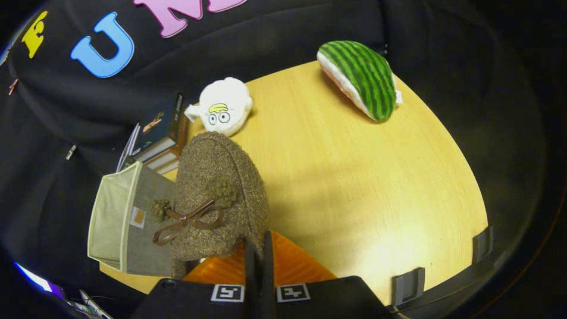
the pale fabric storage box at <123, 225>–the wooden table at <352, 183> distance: 0.427 meters.
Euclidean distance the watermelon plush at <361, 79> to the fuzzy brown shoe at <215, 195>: 0.407 meters.
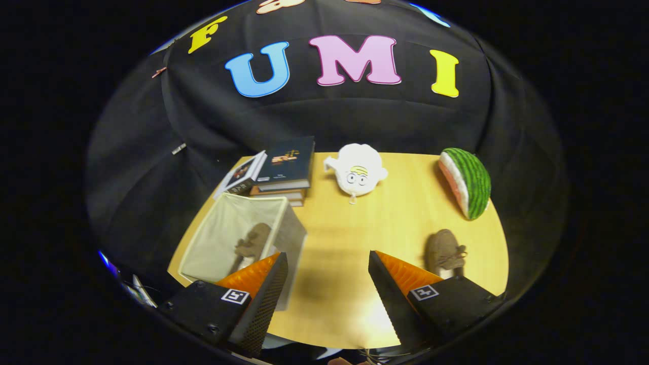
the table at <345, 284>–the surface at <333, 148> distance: 0.719 meters.
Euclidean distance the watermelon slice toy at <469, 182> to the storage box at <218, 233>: 0.710 meters.
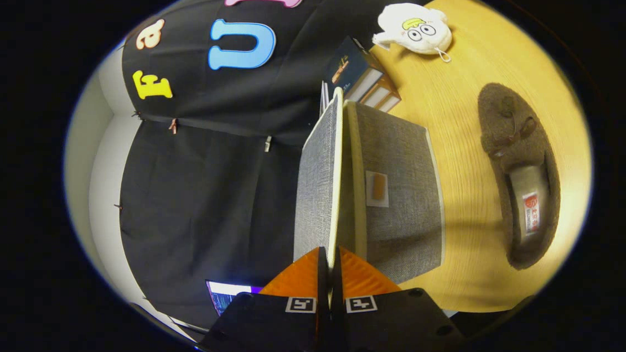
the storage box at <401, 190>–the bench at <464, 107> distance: 0.204 meters.
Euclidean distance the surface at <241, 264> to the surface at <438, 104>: 1.157 meters.
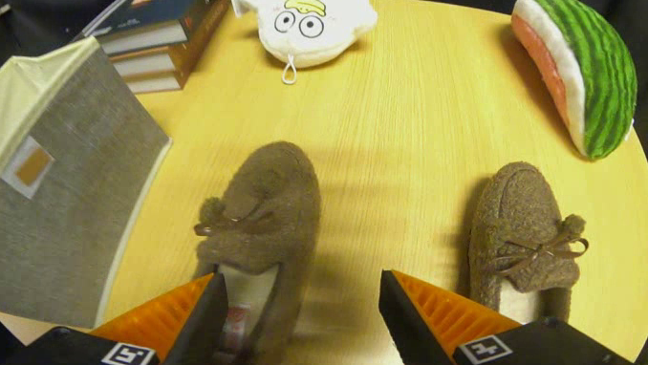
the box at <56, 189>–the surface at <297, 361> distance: 0.243 meters.
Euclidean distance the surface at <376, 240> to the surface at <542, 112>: 0.293 meters.
